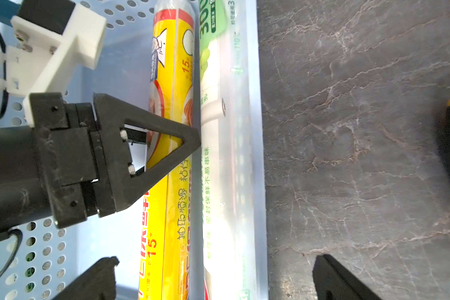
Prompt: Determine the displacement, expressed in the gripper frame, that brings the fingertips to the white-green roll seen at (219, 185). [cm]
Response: right 0.4 cm / up 0.0 cm / forward 6.8 cm

